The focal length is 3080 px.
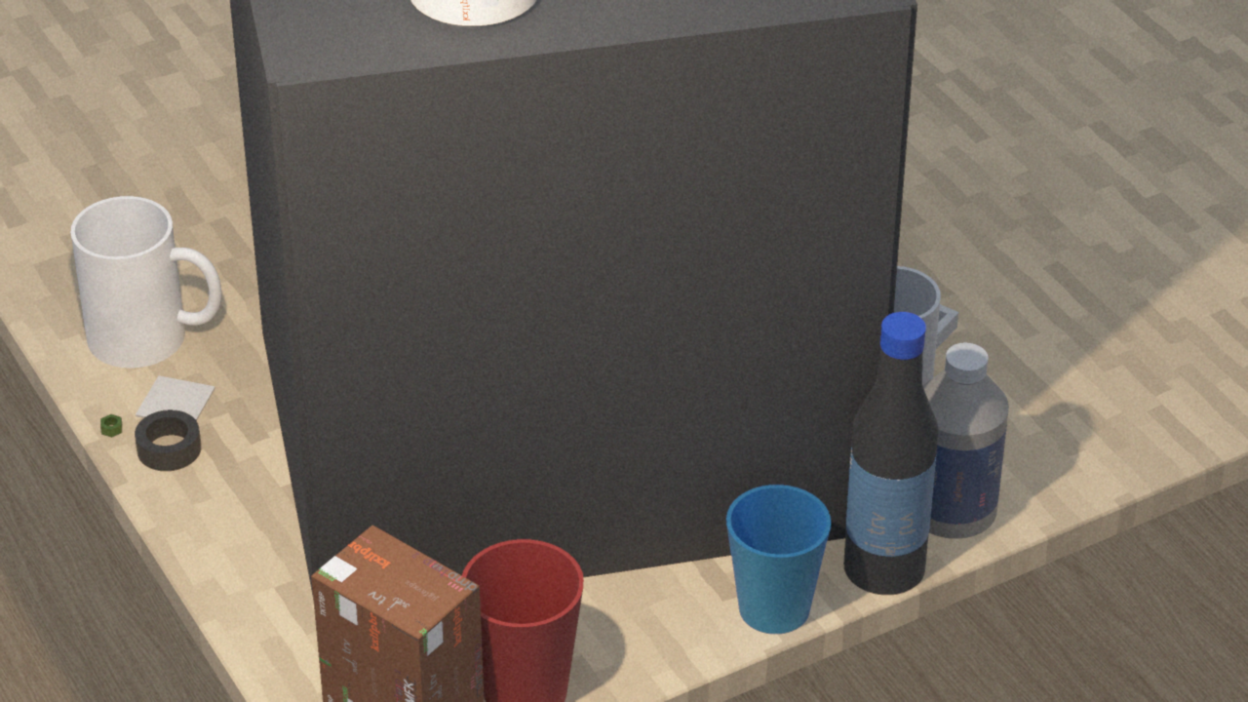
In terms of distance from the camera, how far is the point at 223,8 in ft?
9.17

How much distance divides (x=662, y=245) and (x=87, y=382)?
1.885ft

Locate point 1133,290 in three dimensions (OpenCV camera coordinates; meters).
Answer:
(0.413, -0.049, 2.495)

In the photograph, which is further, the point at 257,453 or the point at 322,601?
the point at 257,453

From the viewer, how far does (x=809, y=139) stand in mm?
2025

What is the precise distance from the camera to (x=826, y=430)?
7.221 ft

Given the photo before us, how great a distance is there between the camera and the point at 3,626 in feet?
11.21

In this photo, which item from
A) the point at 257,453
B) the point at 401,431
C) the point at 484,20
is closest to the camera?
the point at 484,20

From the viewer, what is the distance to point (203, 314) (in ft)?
7.92

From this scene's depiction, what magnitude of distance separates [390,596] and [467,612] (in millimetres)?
52

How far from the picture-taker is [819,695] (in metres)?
3.34

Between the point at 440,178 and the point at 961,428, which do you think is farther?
the point at 961,428

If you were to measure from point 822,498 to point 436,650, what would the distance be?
361mm

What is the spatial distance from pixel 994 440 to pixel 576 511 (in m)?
0.31

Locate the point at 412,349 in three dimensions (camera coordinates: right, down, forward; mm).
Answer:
(-142, -1, 2070)

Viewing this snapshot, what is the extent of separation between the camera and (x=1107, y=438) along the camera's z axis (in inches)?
92.95

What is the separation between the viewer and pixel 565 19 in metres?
1.96
